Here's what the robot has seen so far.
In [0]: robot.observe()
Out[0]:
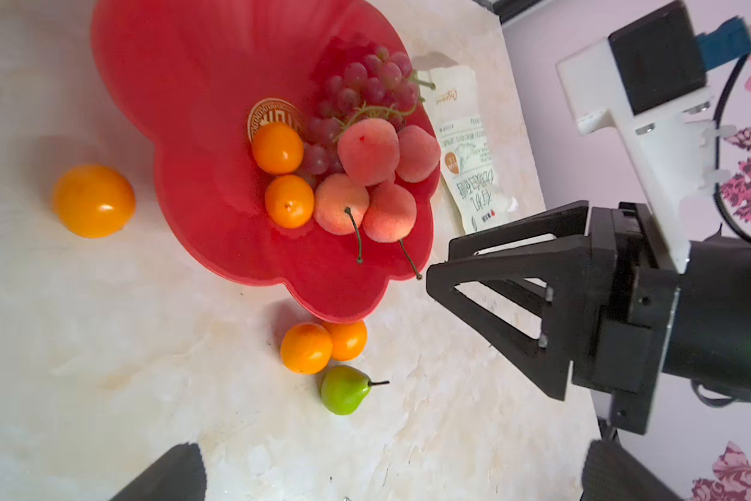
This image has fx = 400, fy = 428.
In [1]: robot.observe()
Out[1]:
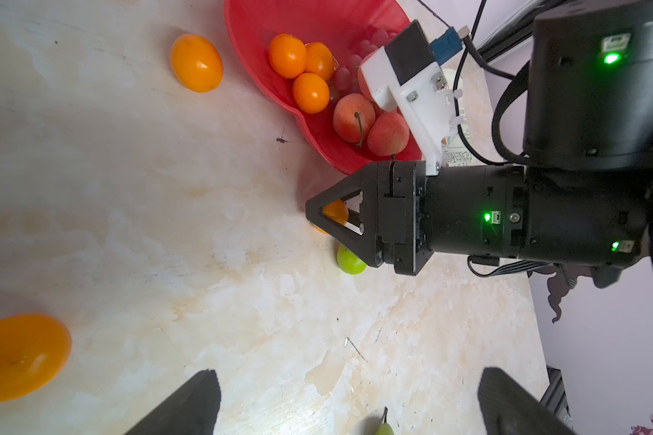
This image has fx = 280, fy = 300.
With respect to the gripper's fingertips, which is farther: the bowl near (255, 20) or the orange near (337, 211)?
bowl
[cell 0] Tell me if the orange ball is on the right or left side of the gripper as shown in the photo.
left
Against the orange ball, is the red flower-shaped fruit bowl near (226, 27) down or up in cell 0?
up
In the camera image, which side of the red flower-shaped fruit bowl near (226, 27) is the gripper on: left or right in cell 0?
right
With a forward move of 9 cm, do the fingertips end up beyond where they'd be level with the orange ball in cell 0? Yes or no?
no
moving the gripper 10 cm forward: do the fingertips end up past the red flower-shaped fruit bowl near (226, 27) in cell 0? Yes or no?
no
